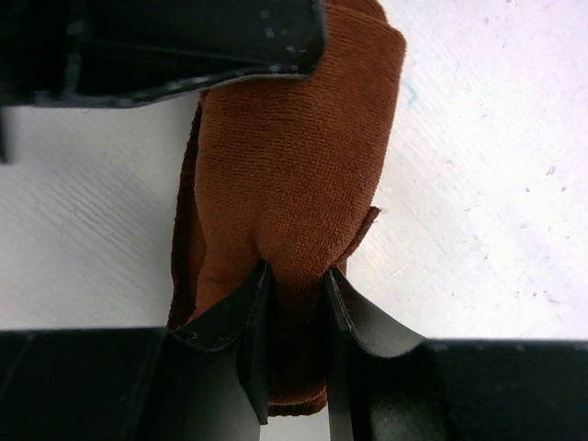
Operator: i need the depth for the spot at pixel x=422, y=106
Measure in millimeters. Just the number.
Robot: 193
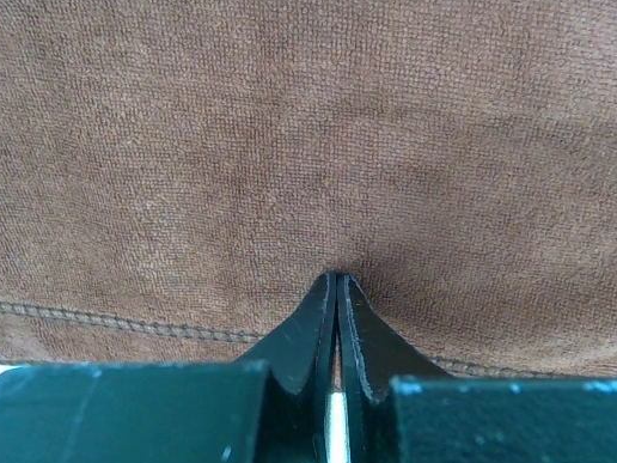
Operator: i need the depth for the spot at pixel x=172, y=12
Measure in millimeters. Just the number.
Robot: 113
